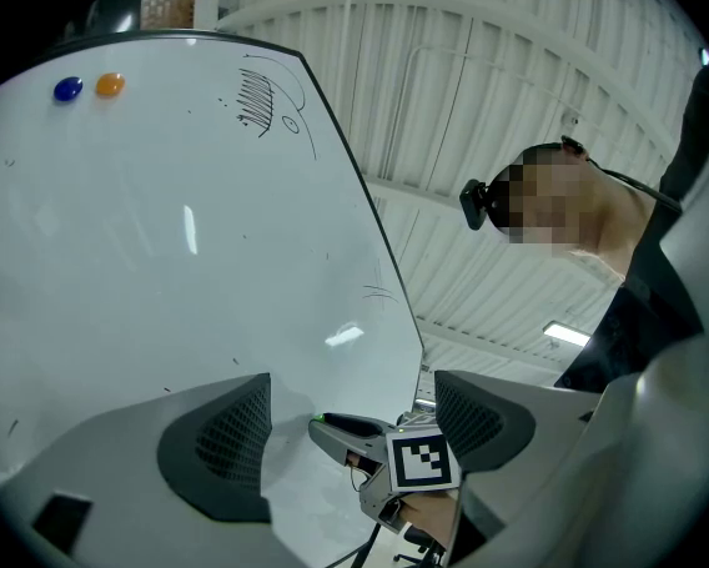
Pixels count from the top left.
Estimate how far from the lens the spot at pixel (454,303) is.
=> About 2213 millimetres from the camera.
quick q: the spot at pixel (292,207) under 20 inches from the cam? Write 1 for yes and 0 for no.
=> 1
